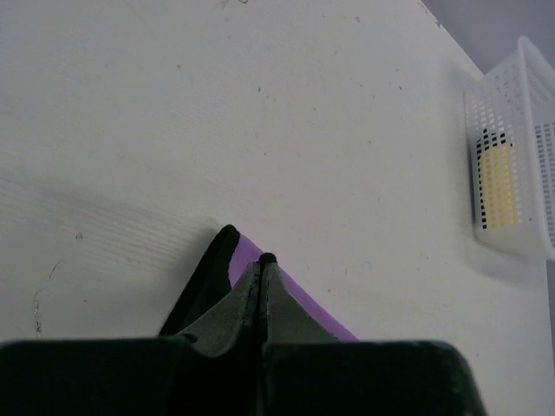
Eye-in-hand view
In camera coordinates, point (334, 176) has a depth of 36 cm.
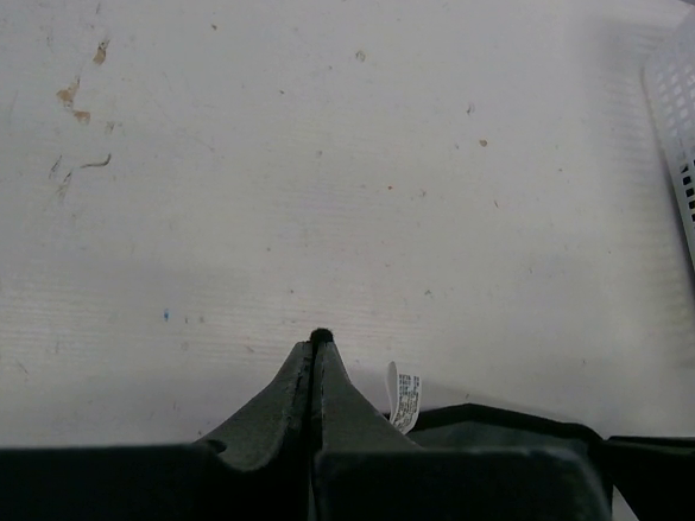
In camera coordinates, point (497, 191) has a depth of 34 cm.
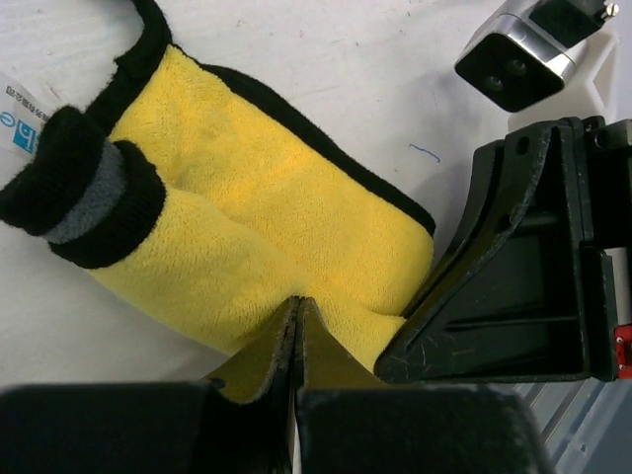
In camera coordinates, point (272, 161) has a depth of 15 cm.
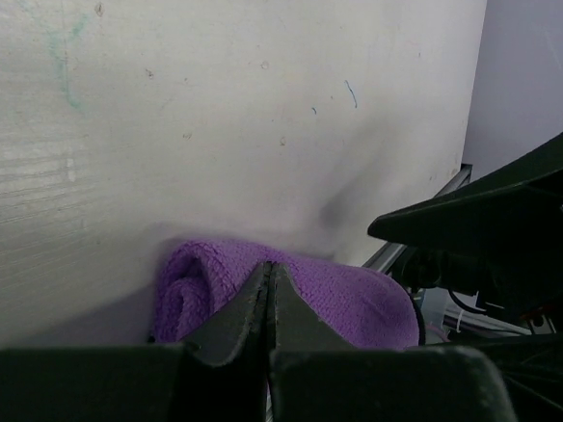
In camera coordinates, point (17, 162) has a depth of 9 cm.
